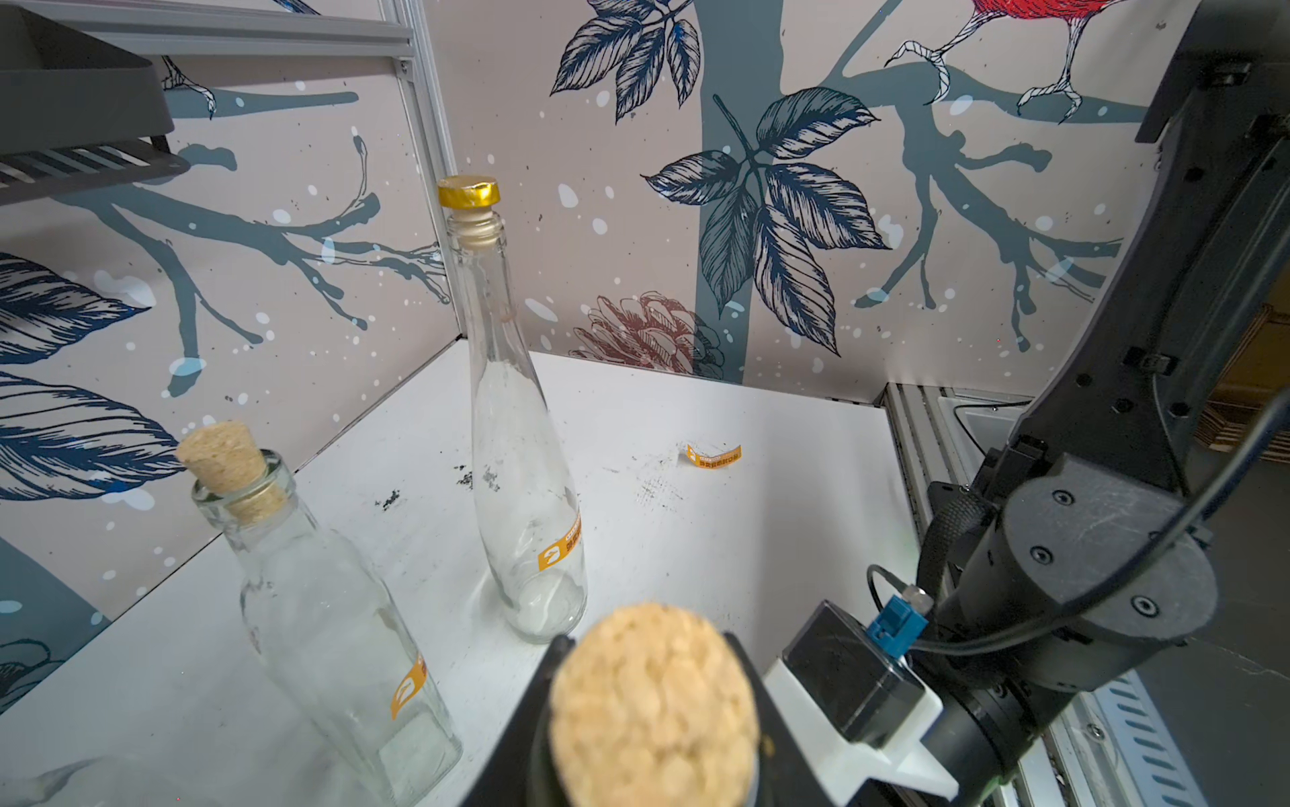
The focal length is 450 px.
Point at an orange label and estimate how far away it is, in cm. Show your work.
Pixel: (562, 547)
Opposite edges: (539, 568), (581, 527)
Apparent size = sqrt((581 - 539)^2 + (568 - 527)^2) = 59 px
Actual size ≈ 4.1 cm
Distance = focal length * actual size / apparent size = 450 * 4.1 / 59 = 31.3 cm
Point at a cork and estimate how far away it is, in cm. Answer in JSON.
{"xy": [217, 452], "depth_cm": 16.8}
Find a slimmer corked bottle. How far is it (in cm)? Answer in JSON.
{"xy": [333, 645], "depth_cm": 21.0}
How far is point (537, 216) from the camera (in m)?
0.711
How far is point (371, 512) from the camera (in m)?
0.503
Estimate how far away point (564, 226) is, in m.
0.706
